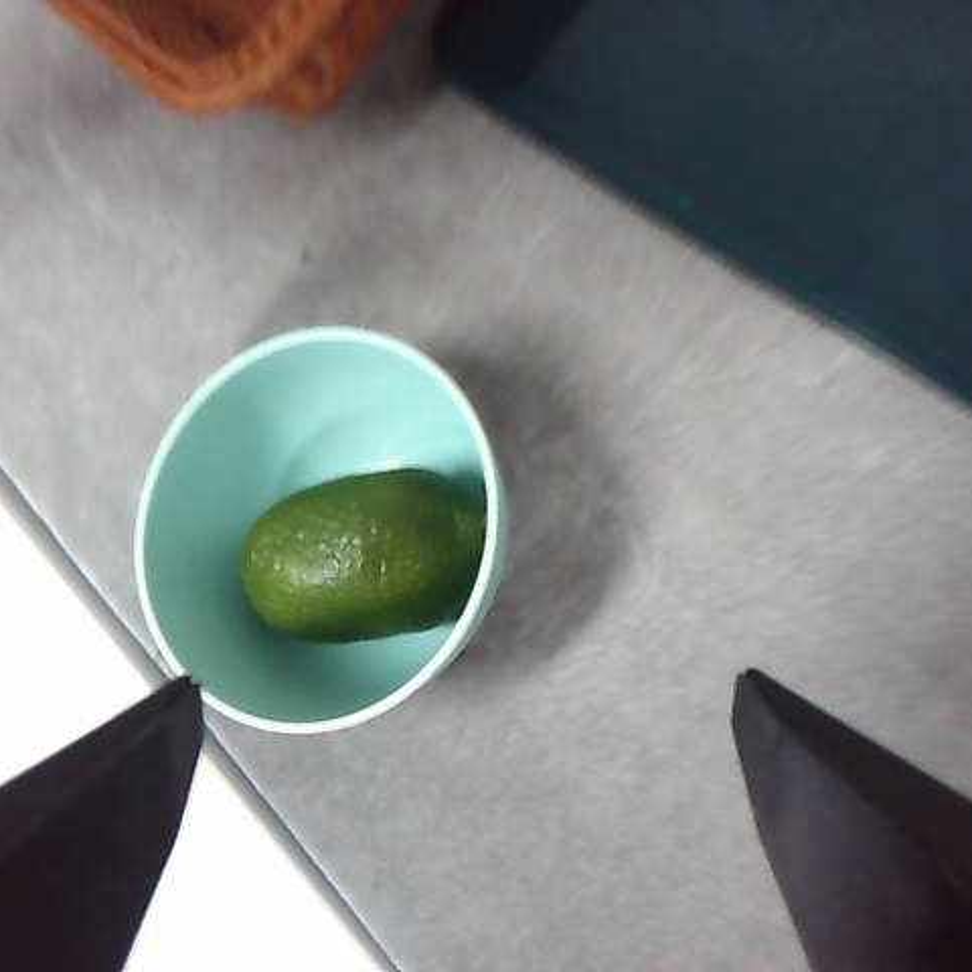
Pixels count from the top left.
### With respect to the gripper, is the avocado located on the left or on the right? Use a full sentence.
The side of the gripper that the avocado is on is the left.

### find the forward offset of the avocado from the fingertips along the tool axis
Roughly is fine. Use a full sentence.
In the pointing direction, the distance still to close between the jaws and the avocado is 5 inches.

